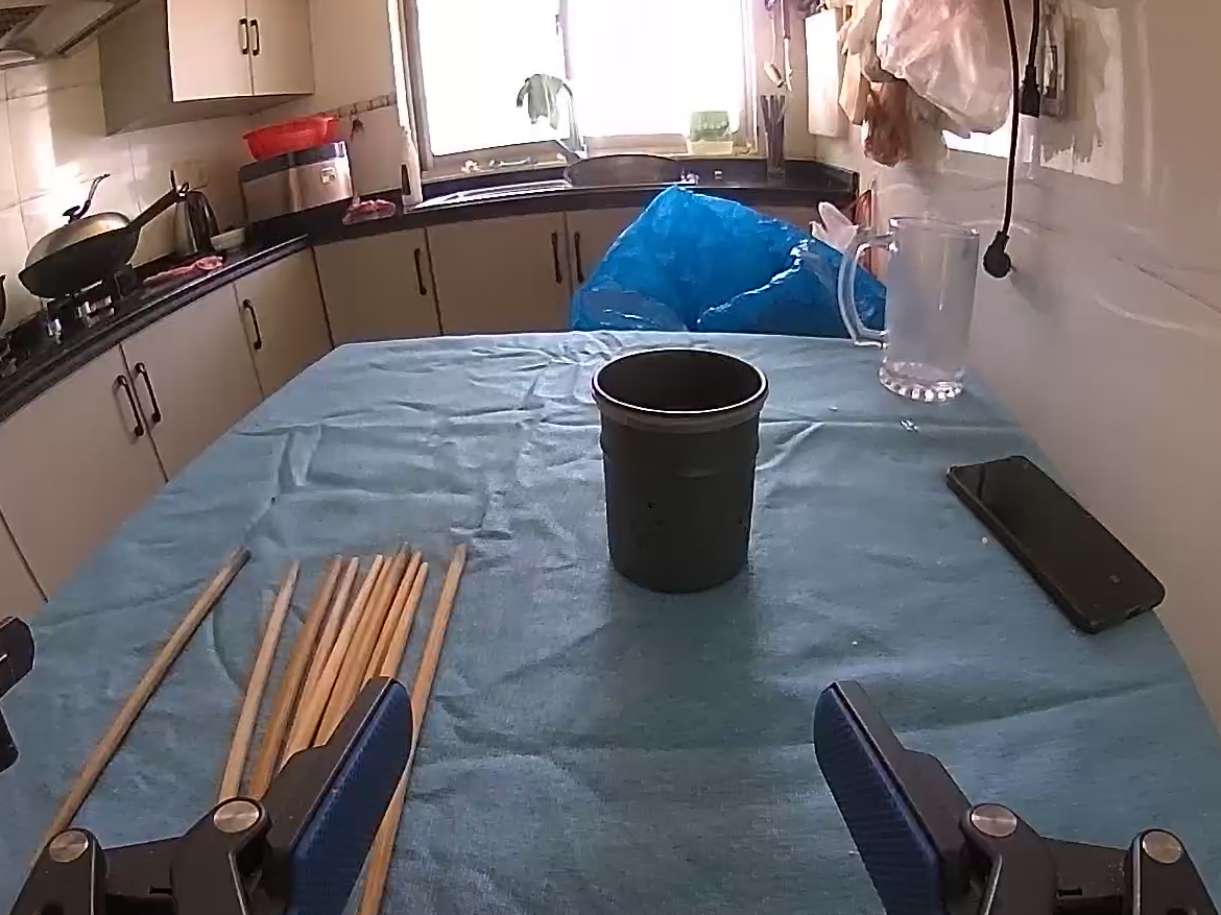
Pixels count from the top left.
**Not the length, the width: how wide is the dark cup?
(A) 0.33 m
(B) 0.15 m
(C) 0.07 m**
C

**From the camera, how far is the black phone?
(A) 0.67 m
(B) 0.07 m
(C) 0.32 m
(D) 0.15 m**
C

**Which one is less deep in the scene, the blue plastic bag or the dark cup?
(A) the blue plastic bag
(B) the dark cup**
B

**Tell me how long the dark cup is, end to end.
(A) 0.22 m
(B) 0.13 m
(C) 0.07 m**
B

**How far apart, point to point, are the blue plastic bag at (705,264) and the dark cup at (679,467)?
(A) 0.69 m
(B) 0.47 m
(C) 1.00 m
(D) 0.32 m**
A

